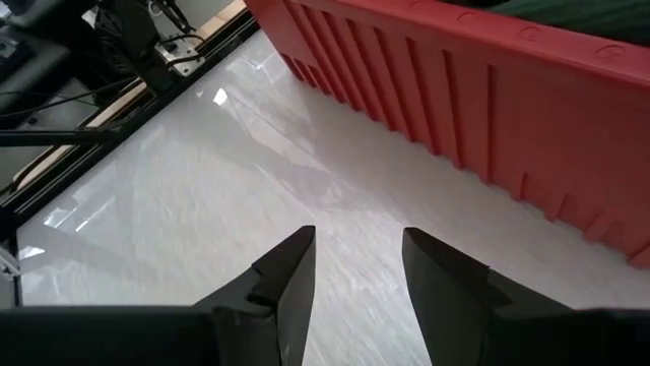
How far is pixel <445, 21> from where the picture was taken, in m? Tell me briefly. Pixel <445, 21> sits about 0.180 metres away.
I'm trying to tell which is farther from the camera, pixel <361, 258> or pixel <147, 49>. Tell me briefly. The farther one is pixel <147, 49>.
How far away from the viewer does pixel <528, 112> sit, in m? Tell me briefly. Approximately 0.201 metres.
